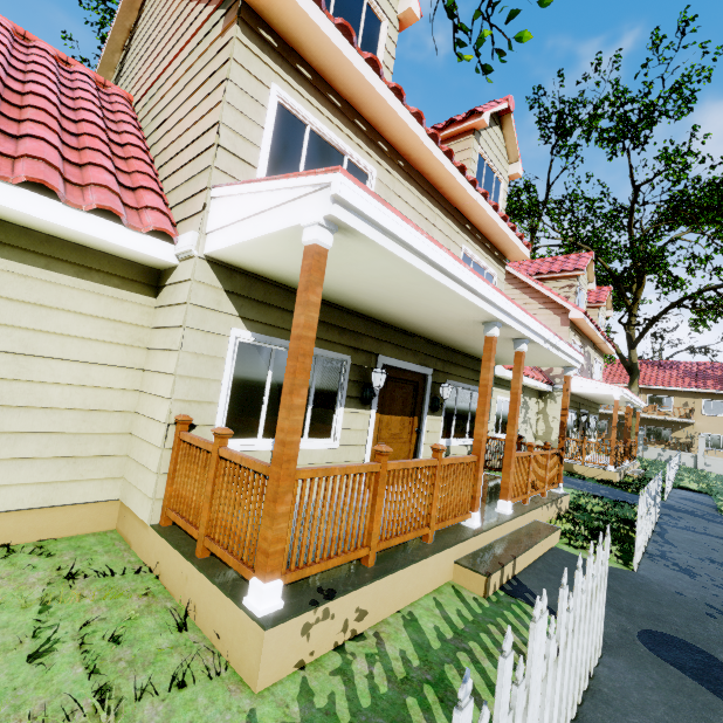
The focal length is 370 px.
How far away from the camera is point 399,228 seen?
125 inches

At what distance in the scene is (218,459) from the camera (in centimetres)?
323

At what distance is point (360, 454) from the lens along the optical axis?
6.00m

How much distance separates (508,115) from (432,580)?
1028 cm

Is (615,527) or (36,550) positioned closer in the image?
(36,550)

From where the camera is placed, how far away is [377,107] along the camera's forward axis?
5.47 metres

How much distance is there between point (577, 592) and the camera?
8.26ft

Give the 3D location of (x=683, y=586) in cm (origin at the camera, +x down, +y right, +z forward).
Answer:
(312, 447, 515)

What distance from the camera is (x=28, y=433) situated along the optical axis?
3.69m

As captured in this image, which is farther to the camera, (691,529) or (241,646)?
(691,529)

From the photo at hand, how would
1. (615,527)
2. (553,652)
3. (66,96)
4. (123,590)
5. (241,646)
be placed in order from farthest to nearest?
(615,527), (66,96), (123,590), (241,646), (553,652)

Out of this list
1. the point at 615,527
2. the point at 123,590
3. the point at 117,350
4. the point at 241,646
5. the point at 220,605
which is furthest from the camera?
the point at 615,527

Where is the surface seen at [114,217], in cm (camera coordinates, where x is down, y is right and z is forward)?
(-155, -266, 405)

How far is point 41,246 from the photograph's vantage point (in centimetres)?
369

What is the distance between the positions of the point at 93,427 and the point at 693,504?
15.8m

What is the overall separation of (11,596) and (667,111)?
25.8 m

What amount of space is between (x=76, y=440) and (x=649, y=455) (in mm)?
34522

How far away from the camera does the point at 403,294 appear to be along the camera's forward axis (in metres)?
4.45

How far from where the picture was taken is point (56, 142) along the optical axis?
3.89 meters

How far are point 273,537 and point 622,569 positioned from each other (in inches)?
222

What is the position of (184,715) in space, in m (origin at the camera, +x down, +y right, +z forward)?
(2.04, -1.02, 2.15)

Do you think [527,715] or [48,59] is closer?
[527,715]

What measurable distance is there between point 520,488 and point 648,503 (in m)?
2.49
